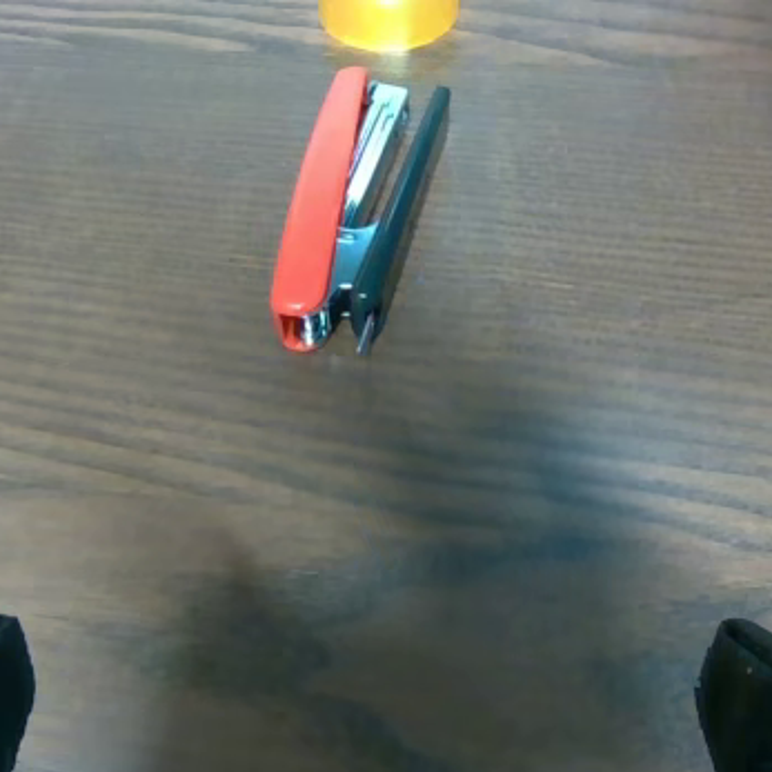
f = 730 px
- What left-right and up-down translation of the end effector aligns it with the stapler @ column 341, row 252, leaving depth alone in mm?
- 5 millimeters to the left; 20 millimeters up
- Depth to the stapler @ column 341, row 252, please. Use mm.
- 204 millimeters
